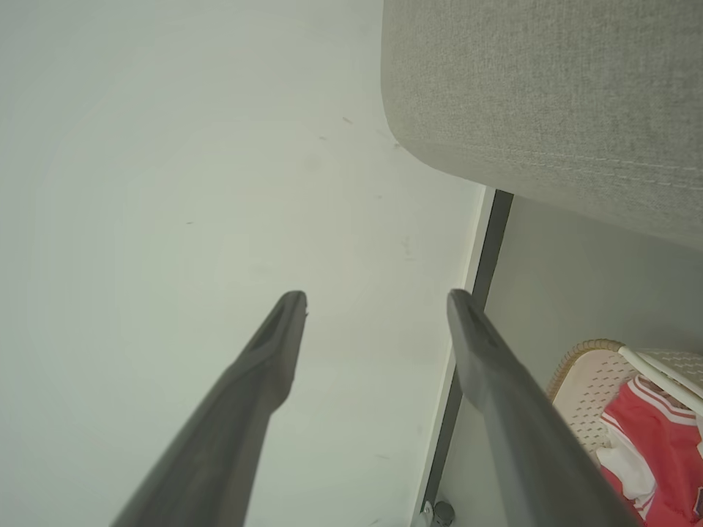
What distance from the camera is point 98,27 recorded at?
1.672 ft

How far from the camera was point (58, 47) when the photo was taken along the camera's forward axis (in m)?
0.511

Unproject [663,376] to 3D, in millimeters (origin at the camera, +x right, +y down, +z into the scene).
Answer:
(275, 99, 274)

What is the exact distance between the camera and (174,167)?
58.8 cm

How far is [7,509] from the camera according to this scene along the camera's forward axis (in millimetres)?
776

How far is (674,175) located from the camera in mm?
122

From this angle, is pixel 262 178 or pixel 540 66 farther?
pixel 262 178

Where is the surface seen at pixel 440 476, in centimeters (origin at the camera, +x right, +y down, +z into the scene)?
(25.0, 60.3, 93.7)

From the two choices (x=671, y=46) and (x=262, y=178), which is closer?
(x=671, y=46)

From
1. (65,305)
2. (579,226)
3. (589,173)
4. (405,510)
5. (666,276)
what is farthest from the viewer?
(405,510)

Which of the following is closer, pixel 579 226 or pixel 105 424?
pixel 579 226

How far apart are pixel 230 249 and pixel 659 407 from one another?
2.155 ft

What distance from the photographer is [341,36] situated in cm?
54.6

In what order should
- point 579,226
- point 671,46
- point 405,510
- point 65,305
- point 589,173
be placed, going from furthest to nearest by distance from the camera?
1. point 405,510
2. point 65,305
3. point 579,226
4. point 589,173
5. point 671,46

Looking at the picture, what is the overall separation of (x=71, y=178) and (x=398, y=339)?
2.048 feet

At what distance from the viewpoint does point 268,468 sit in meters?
0.857

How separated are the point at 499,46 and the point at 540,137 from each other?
0.056 metres

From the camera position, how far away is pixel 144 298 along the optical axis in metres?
0.658

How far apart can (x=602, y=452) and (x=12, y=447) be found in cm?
106.8

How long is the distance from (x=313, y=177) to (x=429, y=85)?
34.1 centimetres

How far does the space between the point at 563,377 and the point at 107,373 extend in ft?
2.546

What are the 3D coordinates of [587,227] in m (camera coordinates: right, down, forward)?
(0.366, -0.058, 0.519)

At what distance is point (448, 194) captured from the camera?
2.146 ft
